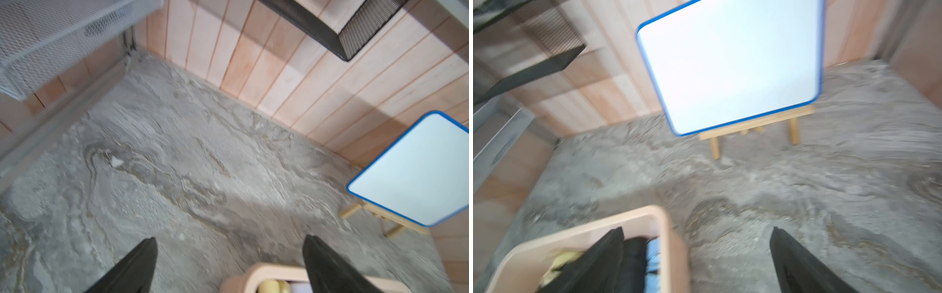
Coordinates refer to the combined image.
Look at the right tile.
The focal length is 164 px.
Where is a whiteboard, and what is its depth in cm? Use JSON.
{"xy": [732, 68], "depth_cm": 30.1}
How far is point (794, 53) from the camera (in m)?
0.274
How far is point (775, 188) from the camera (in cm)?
33.8
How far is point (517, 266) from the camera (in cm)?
27.9
